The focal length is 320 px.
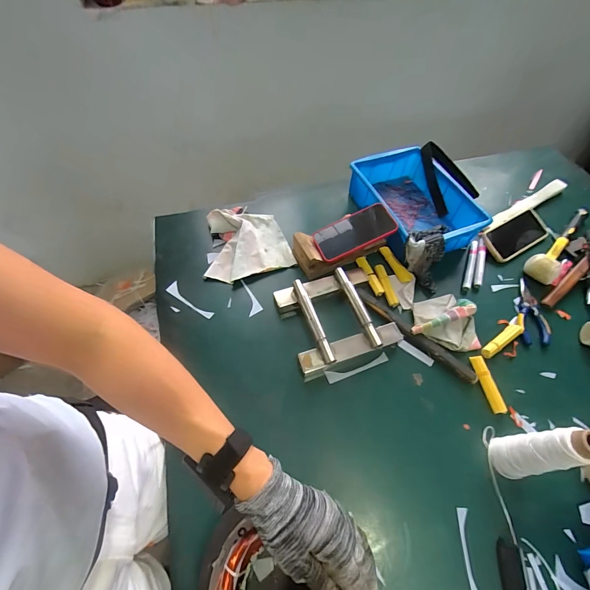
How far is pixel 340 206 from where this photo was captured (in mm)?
822

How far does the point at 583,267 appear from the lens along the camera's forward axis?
67.8 centimetres

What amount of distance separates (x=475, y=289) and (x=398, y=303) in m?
0.173

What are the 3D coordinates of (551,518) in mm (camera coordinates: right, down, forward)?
(371, 323, 461)

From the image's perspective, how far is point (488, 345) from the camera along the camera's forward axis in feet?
1.920

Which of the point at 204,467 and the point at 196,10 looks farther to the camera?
the point at 196,10

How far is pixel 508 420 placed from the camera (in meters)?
0.532

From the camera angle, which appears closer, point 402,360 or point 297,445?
point 297,445

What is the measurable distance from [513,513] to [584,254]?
1.844 feet

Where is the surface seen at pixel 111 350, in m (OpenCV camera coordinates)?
(-0.158, 0.048, 0.274)

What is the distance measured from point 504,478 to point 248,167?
4.493 ft

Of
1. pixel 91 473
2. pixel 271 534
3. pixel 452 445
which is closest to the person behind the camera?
pixel 271 534

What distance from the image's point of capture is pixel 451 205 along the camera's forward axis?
74.6cm

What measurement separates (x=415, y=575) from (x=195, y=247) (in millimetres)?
679

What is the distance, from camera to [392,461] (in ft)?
1.666

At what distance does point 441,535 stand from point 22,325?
22.21 inches

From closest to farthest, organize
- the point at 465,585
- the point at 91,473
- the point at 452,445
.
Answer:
the point at 91,473 → the point at 465,585 → the point at 452,445

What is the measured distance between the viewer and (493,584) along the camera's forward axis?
0.417m

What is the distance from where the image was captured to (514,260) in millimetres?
709

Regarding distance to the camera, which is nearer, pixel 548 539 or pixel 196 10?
pixel 548 539

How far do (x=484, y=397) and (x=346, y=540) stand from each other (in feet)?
1.270

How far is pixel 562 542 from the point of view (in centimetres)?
44.7

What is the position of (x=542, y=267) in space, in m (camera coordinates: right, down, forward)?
(0.504, -0.055, 0.649)
